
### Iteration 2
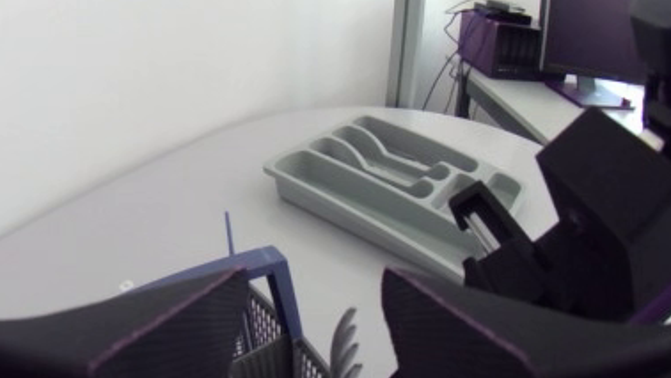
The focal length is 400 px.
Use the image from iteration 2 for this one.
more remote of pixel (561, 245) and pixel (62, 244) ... pixel (62, 244)

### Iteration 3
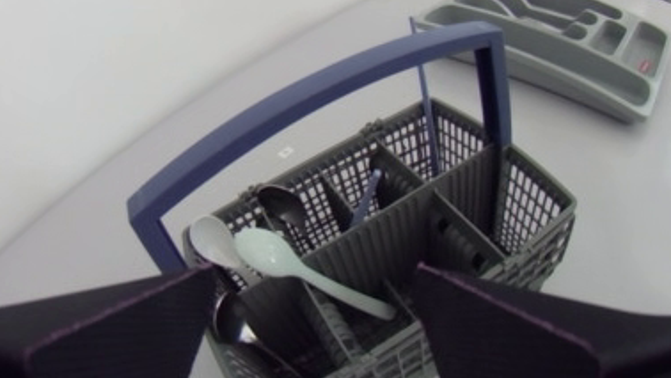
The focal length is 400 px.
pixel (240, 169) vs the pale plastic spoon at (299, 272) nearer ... the pale plastic spoon at (299, 272)
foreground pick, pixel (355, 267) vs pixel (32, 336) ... pixel (32, 336)
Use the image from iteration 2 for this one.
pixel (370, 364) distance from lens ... 40 cm
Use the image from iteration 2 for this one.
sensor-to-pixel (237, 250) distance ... 54 cm
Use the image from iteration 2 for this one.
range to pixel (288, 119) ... 90 cm
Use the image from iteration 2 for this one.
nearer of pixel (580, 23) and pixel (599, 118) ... pixel (599, 118)
